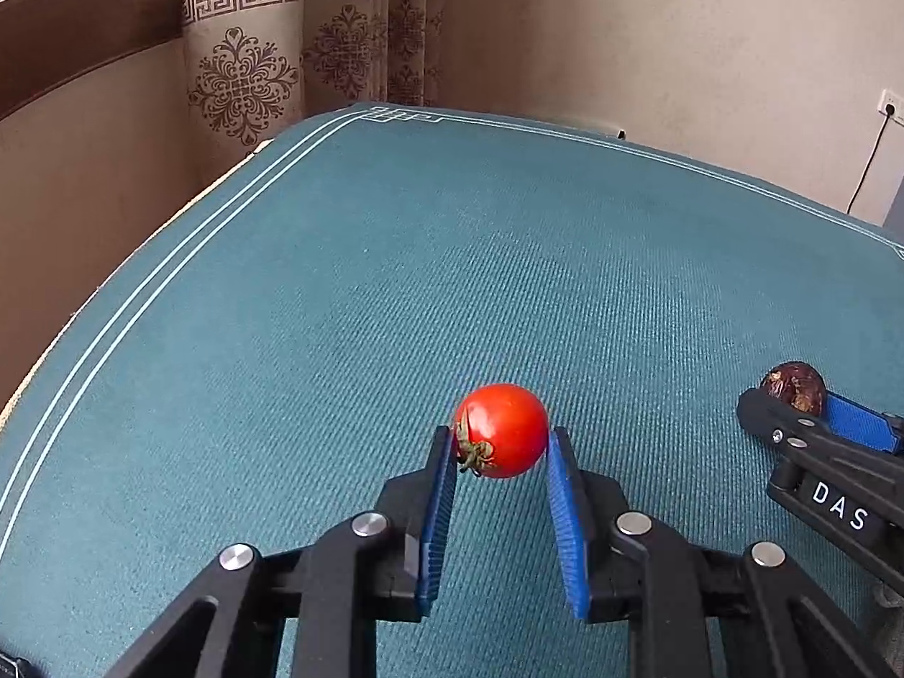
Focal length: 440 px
(1) A sideways reach starts at the dark purple wrinkled fruit seen at (796,383) and ends at the small red tomato seen at (500,422). Which image direction is that, left or right?
A) left
B) right
Solution: A
(2) If the arm carries something sideways from the small red tomato seen at (500,422) to the dark purple wrinkled fruit seen at (796,383), which direction does it move across the picture, right or left?
A) left
B) right
Solution: B
